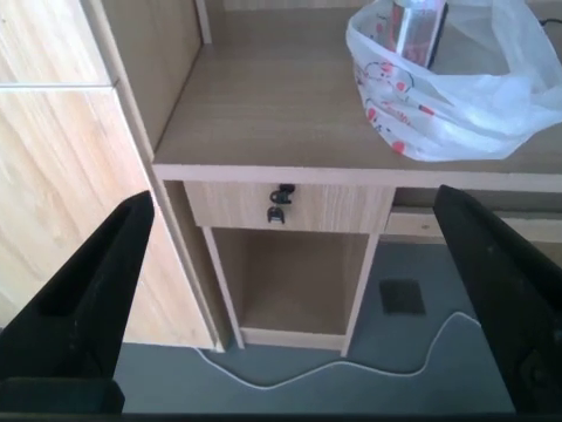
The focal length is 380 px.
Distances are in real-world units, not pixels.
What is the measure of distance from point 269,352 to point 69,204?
63.3 cm

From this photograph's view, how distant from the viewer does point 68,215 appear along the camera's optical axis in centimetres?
55.3

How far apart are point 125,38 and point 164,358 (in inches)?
31.23

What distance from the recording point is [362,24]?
47.7cm

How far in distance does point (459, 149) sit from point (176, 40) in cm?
39.8

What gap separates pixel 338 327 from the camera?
0.897 metres

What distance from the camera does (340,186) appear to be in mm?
498

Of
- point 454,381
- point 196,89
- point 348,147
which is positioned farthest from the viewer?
point 454,381

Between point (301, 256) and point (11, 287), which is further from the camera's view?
point (301, 256)

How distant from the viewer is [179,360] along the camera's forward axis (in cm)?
94.5

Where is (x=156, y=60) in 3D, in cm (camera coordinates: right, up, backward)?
(-15.6, 18.9, -47.6)

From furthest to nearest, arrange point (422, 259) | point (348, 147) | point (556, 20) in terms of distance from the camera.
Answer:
1. point (422, 259)
2. point (556, 20)
3. point (348, 147)

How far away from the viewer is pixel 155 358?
0.947 meters

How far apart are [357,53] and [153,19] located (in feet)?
0.837

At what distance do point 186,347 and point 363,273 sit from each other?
1.775 ft

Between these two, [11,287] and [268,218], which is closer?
[268,218]

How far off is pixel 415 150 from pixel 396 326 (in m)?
0.697

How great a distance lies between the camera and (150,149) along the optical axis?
0.476 m

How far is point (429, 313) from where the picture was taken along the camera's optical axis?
3.428 ft

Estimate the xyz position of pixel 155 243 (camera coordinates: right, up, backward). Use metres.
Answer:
(-0.199, -0.052, -0.596)

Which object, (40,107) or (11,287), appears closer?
(40,107)

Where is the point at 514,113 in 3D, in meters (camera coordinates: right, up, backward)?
(0.223, 0.093, -0.381)

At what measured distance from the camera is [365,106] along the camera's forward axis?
1.672 ft
